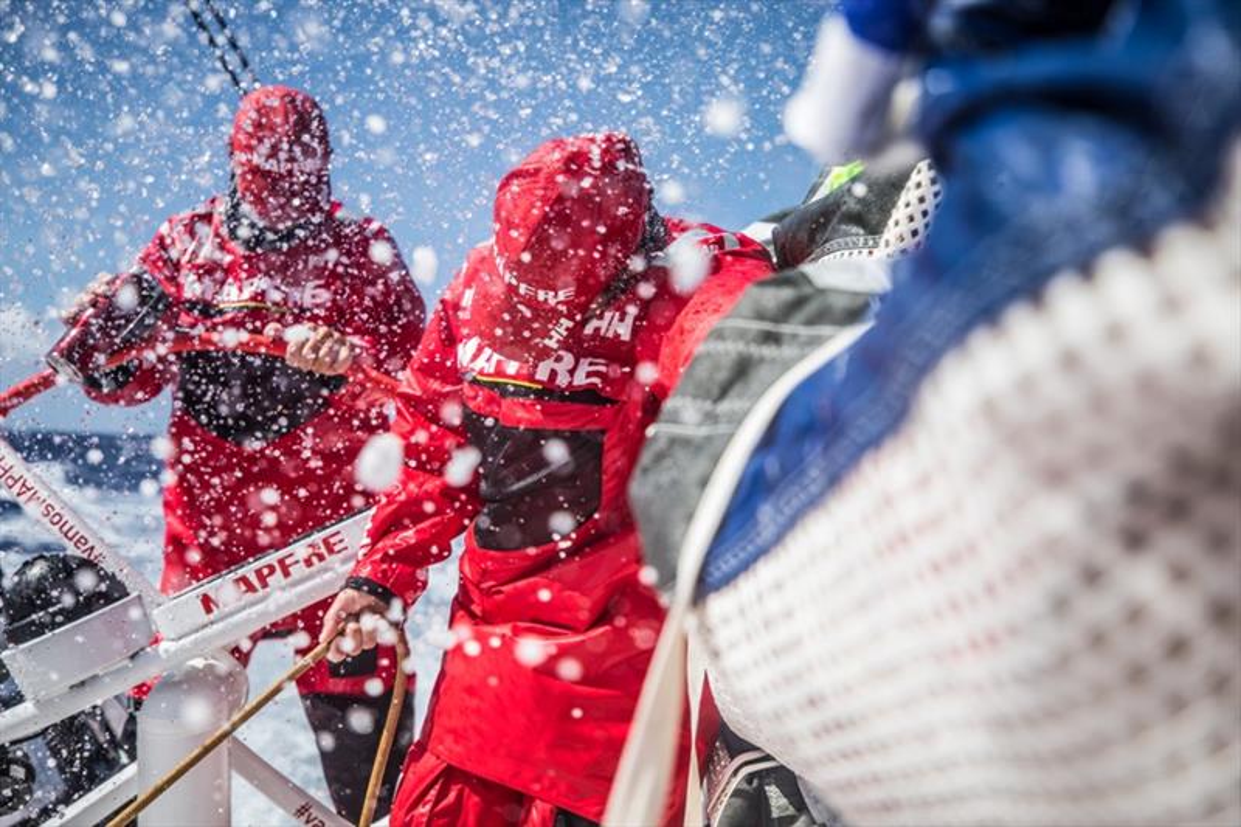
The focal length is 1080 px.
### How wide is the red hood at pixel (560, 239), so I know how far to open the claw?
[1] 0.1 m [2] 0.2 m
2

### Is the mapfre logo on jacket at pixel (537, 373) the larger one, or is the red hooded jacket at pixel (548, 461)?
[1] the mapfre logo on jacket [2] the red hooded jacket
2

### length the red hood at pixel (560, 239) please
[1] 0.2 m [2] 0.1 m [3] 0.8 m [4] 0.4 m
4

